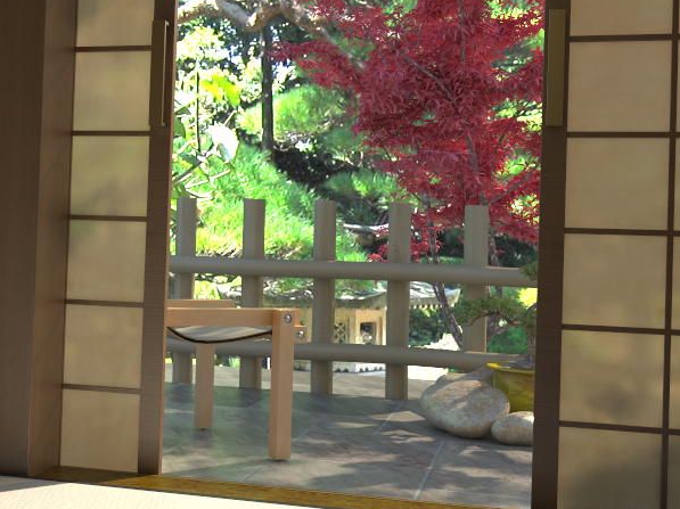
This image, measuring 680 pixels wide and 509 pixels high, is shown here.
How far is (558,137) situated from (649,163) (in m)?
0.23

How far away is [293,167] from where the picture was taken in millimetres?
8911

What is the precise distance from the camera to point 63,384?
2.93m

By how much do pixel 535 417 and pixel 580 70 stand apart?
91cm

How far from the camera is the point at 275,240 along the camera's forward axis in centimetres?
890

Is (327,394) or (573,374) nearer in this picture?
(573,374)

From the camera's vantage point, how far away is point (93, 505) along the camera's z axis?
2.47 m

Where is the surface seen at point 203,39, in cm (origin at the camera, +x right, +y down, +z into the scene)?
(-121, -190, 882)

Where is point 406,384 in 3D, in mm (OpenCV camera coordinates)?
(342, 679, 5364)

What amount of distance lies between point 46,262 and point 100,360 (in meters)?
0.34

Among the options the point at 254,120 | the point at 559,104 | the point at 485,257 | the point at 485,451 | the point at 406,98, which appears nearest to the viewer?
the point at 559,104

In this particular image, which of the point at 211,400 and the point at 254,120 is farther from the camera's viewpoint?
the point at 254,120

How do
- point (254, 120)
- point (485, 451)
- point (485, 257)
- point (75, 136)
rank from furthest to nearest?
point (254, 120) → point (485, 257) → point (485, 451) → point (75, 136)

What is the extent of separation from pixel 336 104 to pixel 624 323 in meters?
6.48

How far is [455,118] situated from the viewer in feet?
18.0

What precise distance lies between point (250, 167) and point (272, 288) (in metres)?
1.08

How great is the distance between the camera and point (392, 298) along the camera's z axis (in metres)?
5.36

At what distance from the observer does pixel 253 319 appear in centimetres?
361

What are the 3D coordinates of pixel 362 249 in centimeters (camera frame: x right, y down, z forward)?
(20, -4, 893)

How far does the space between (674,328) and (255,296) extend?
3.14 meters

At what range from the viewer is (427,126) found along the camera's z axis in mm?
5993

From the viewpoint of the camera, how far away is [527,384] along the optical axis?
14.7 feet

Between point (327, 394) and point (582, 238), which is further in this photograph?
point (327, 394)
